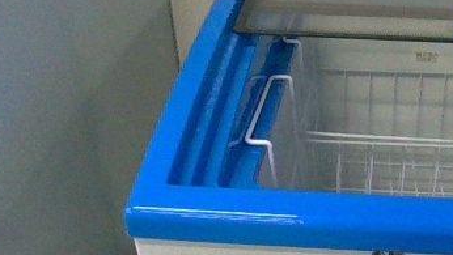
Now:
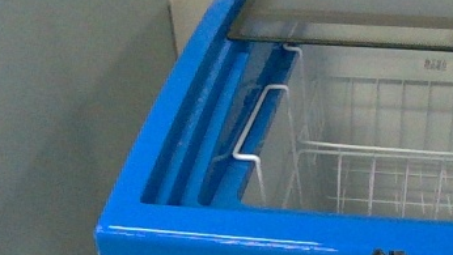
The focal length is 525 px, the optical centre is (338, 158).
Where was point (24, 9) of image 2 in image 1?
[30, 7]
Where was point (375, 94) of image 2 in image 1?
[368, 86]
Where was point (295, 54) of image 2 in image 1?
[294, 46]
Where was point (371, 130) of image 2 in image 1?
[365, 120]
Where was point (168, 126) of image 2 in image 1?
[185, 114]
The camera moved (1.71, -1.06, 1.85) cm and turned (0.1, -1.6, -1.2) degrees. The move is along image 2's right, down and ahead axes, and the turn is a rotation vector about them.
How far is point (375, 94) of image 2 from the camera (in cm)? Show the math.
Same point in image 1: (368, 86)
Lens distortion: small
Without the rotation = (368, 86) rotated by (-0.1, 1.6, 1.2) degrees = (384, 88)
Parallax in x = 384 - 375 = 9 px, too small to triangulate
Estimated depth ~ 77.9 cm
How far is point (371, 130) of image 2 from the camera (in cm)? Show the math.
Same point in image 1: (365, 120)
Lens distortion: small
Without the rotation = (365, 120) rotated by (-0.1, 1.6, 1.2) degrees = (381, 122)
Parallax in x = 381 - 371 = 10 px
Pixels from centre = 381 - 338 = 43 px
Depth = (focal length * move right - pixels from centre * move ahead) / parallax = (525 * 1.71 - 43 * 1.85) / 10 = (897.75 - 79.55) / 10 = 818.2 / 10 = 81.8 cm
